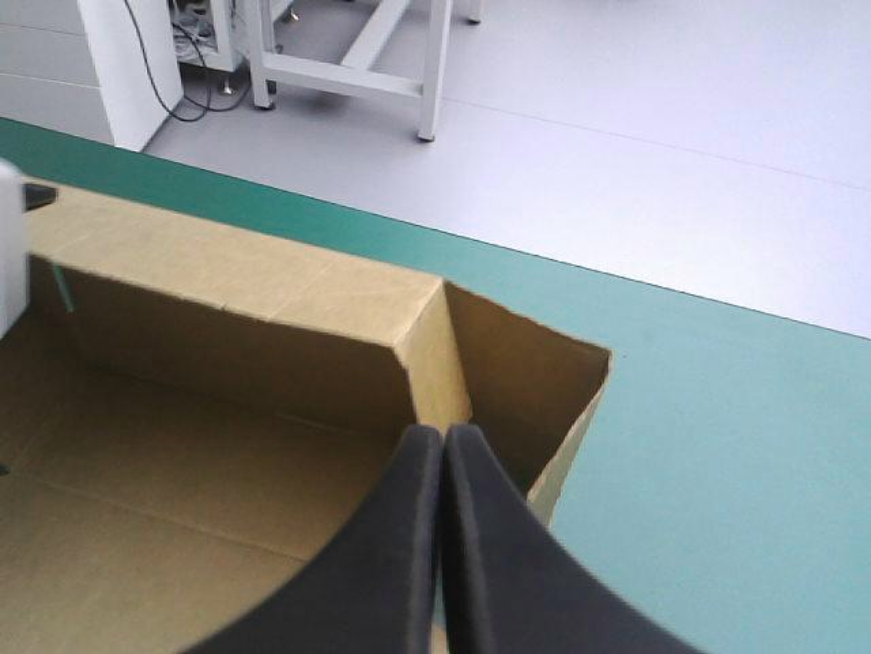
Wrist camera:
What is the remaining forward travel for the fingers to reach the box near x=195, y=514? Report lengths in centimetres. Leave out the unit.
28.2

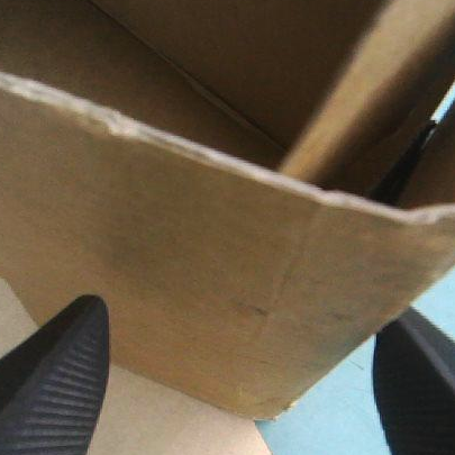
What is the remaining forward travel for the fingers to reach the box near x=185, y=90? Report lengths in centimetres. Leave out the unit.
18.9

